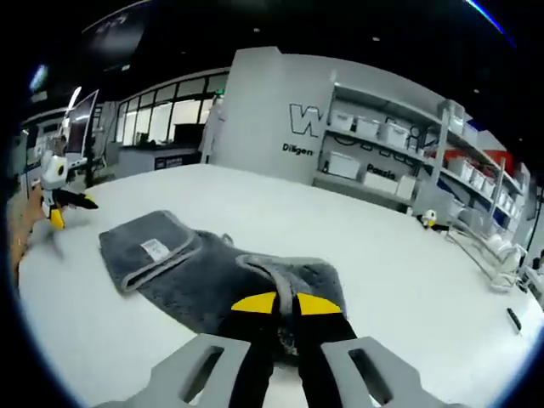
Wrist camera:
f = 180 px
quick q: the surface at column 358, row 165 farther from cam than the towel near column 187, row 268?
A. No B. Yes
B
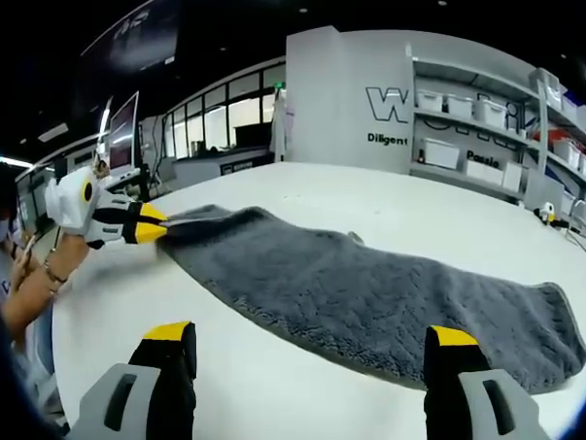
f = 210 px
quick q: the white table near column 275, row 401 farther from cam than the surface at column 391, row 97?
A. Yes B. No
B
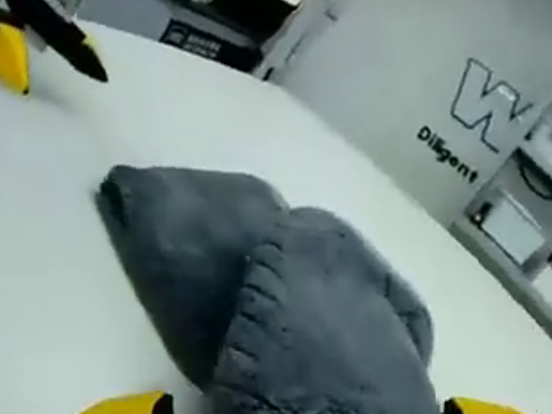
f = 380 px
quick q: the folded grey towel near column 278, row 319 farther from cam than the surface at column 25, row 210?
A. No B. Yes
A
